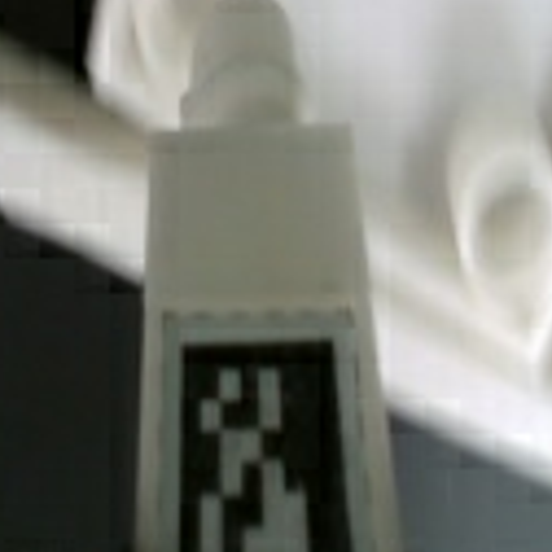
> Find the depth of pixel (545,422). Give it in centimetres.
27 centimetres.
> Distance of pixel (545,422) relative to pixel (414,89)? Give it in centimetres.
9 centimetres.
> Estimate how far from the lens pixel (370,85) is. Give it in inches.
10 inches.
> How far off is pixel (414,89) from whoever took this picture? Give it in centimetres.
25 centimetres.
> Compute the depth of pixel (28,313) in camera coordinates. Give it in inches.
12 inches.
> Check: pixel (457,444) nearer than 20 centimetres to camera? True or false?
False.
